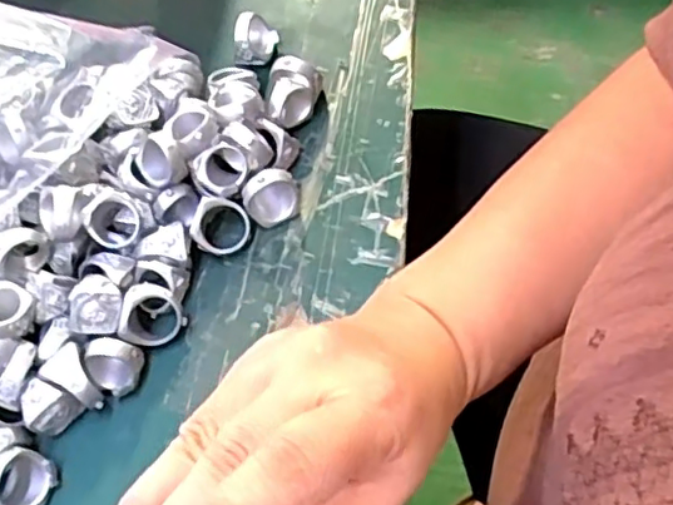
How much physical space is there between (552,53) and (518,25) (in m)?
0.08

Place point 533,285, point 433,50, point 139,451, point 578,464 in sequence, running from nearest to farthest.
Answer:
point 578,464 < point 533,285 < point 139,451 < point 433,50

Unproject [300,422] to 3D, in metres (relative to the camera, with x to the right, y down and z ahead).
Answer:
(-0.010, 0.046, 0.206)

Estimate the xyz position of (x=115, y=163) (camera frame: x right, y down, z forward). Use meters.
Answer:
(-0.108, -0.044, 0.366)

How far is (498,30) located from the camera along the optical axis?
1.34 meters

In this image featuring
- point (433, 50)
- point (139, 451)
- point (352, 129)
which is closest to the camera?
point (139, 451)

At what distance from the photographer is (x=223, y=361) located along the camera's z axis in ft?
1.11

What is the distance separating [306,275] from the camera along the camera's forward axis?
34.9 centimetres

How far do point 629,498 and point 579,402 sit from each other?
0.03 meters

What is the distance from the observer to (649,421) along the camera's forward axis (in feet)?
0.69

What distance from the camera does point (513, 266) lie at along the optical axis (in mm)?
291

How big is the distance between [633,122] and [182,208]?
20.4cm

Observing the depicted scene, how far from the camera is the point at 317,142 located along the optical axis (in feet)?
1.26

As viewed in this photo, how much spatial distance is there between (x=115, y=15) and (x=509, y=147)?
0.30 metres

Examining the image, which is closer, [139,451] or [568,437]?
[568,437]

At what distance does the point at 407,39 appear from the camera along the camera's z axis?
0.41 m

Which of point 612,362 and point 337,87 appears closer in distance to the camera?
point 612,362

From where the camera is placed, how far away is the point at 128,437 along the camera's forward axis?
1.067ft

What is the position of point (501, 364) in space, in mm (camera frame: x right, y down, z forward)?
(61, 41, 283)

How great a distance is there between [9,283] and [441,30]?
1066 millimetres

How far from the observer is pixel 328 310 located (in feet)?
1.12

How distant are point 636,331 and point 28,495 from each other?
243 millimetres
